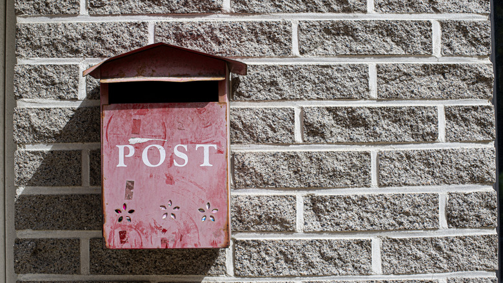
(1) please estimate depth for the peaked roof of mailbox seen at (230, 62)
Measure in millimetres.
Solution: Depth: 694 millimetres.
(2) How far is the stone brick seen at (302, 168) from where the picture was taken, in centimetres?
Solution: It's about 79.0 centimetres away.
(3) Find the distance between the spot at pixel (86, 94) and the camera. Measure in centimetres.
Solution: I'd say 79.0 centimetres.
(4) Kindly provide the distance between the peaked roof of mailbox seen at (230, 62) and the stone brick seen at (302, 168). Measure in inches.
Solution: Just about 8.9 inches.
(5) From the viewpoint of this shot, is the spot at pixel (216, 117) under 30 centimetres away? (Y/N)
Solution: N
